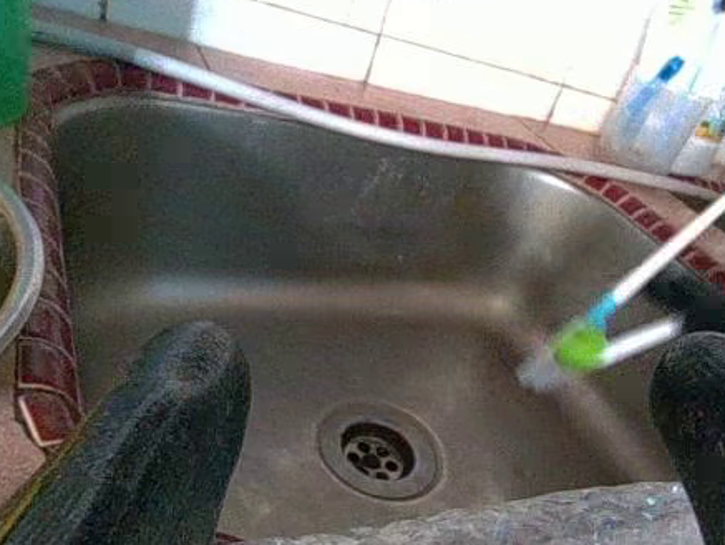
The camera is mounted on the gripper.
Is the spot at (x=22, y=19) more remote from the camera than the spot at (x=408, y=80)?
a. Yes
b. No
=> b. No
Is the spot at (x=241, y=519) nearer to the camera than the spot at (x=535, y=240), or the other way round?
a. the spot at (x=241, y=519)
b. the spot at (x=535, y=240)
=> a. the spot at (x=241, y=519)
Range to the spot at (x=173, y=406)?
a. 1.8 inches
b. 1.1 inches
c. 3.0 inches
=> c. 3.0 inches
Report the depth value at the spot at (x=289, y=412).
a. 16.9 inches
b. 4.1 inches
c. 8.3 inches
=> a. 16.9 inches
